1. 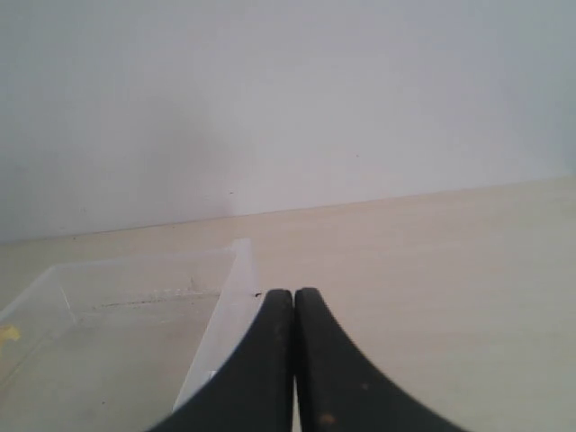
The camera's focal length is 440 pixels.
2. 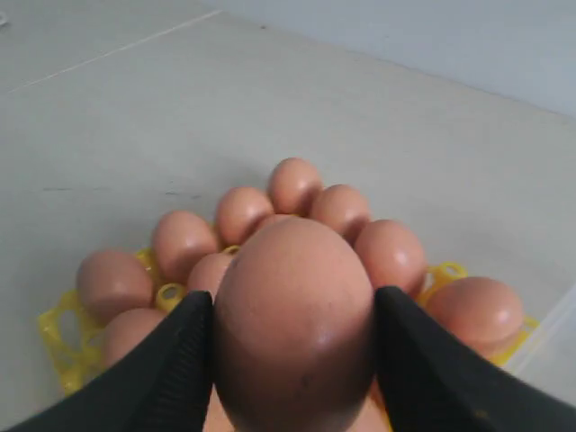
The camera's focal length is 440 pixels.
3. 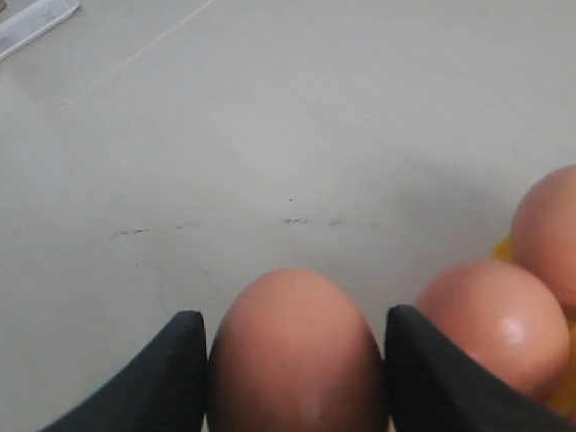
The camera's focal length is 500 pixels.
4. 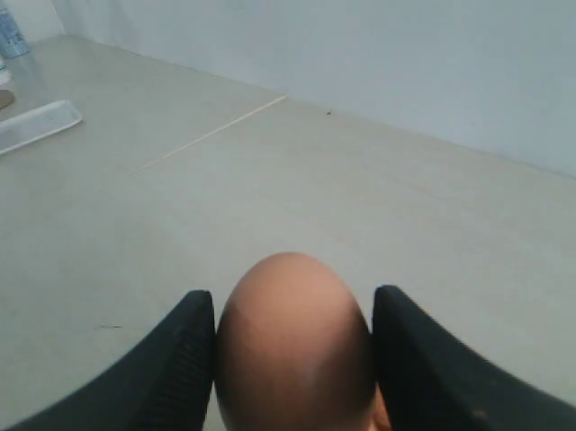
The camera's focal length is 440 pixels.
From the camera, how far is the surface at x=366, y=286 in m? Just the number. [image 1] 0.501
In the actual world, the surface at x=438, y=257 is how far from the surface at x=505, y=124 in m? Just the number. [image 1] 0.259
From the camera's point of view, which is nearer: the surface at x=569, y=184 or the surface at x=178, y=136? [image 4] surface at x=569, y=184
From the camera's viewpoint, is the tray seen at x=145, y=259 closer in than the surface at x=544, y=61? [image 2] Yes.
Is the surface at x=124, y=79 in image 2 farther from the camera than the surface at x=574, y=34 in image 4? Yes.
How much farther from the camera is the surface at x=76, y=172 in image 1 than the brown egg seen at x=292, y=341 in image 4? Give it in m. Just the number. 0.619
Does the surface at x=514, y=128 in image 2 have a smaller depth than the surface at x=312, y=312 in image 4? No.
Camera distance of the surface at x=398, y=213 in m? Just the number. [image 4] 0.460
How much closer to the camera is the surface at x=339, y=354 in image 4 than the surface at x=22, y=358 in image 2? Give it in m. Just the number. 0.201
